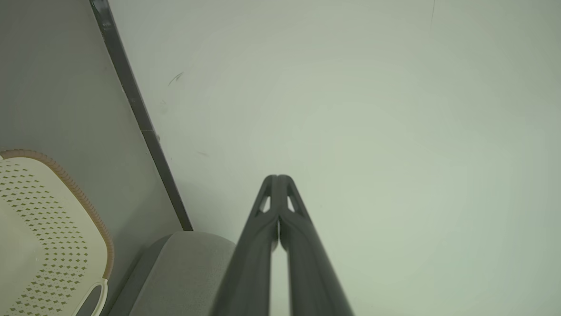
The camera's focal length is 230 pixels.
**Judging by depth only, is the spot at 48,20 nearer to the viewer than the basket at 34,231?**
No.

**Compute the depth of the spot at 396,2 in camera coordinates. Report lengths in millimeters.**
451mm.

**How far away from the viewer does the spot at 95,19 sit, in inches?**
25.6in.

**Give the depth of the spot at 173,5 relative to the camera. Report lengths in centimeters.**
63.2cm.

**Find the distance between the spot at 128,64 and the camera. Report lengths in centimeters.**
70.4cm.

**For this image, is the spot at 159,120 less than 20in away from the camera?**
No.

